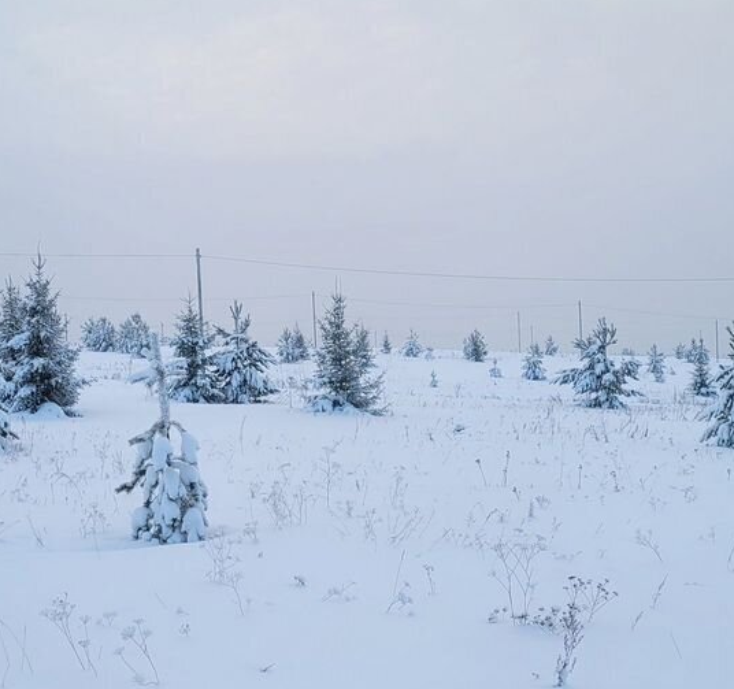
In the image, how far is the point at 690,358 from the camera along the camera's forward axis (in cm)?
6257

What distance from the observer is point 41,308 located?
765 inches

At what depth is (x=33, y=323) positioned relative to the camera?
19.5m

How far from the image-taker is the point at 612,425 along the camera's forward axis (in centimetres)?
1844

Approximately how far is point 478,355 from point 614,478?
45537mm

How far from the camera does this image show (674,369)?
5612cm

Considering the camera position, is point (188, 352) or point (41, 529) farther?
point (188, 352)

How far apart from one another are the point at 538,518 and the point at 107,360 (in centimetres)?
3786

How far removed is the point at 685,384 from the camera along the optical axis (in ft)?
148

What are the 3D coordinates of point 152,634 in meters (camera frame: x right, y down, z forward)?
(-1.21, 1.64, 4.06)

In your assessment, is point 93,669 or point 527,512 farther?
point 527,512

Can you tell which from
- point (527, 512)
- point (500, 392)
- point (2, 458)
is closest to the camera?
point (527, 512)

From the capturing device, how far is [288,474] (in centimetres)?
1036

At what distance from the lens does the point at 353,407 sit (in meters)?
20.2

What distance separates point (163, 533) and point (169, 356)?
20.0 meters

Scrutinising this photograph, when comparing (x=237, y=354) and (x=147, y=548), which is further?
(x=237, y=354)

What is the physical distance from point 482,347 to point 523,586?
2028 inches

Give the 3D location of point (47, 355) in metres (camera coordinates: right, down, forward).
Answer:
(-8.60, 0.29, 19.31)

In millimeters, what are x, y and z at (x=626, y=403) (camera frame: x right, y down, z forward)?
(9512, 2222, 29162)

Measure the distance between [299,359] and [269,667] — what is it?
4709cm

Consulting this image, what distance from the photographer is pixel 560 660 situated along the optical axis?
152 inches

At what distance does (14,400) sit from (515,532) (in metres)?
16.0

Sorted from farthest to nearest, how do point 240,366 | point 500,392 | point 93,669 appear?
point 500,392 → point 240,366 → point 93,669
